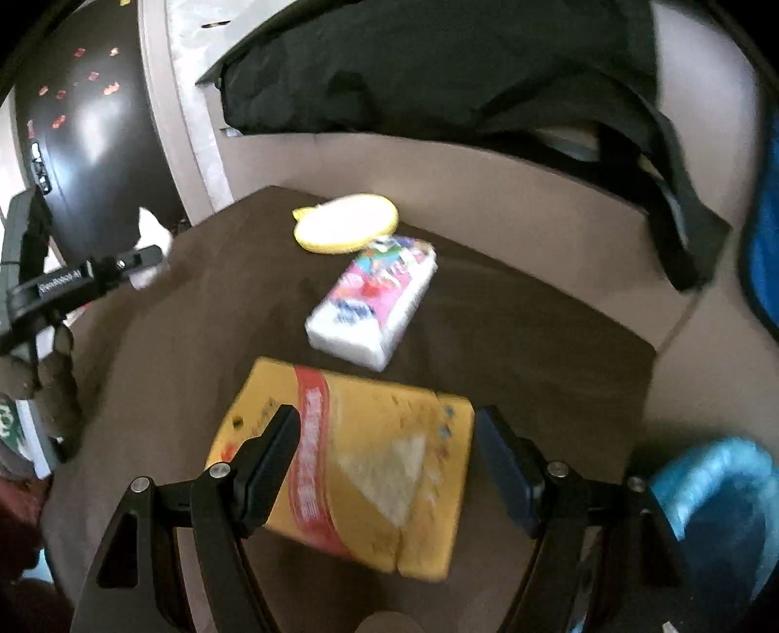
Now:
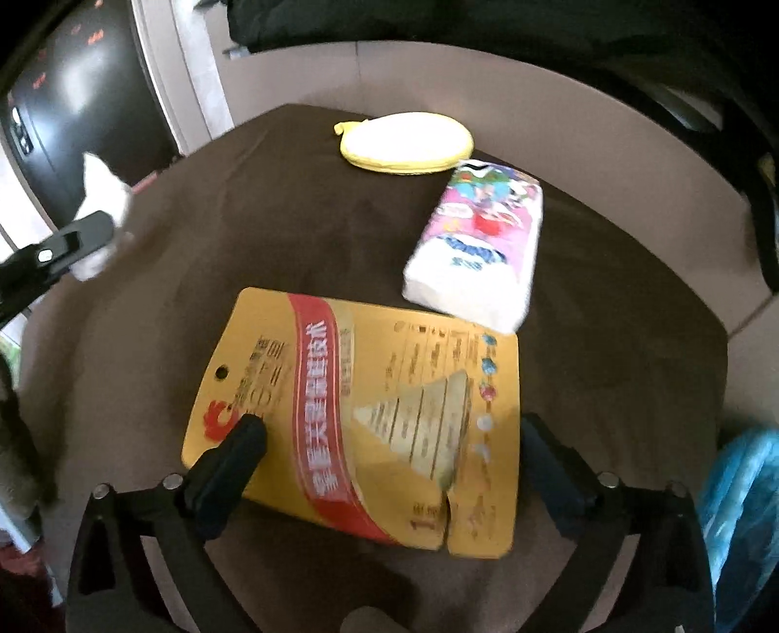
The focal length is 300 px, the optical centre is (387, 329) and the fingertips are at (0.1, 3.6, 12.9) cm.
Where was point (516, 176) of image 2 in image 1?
[412, 245]
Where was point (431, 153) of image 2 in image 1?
[360, 233]
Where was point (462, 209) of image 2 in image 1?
[356, 279]
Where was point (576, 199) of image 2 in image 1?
[484, 256]
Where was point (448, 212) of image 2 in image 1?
[346, 282]
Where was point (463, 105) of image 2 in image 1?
[396, 185]
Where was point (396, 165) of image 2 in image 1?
[331, 246]
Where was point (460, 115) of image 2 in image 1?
[394, 193]
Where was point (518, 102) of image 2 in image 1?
[435, 177]
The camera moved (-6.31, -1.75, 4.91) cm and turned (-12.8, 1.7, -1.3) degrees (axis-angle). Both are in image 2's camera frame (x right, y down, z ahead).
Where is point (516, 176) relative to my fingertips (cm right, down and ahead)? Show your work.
In image 1: (412, 245)
Lens distortion: too large to triangulate
Depth by eye: about 15.3 cm
Right of the camera: about 7.9 cm
Down from the camera: about -9.3 cm
Offset = (right, down, depth) - fingertips = (7.9, -9.3, 15.3) - (0.1, 3.6, 12.9) = (7.8, -12.9, 2.4) cm
Between the fingers? no
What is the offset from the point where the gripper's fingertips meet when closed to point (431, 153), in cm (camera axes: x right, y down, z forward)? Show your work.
In image 1: (360, 233)
Lens distortion: too large to triangulate
Depth by eye: about 18.9 cm
Right of the camera: about 3.2 cm
Down from the camera: about -12.8 cm
Offset = (right, down, depth) - fingertips = (3.2, -12.8, 18.9) - (0.1, 3.6, 12.9) = (3.1, -16.4, 6.0) cm
Between the fingers? no
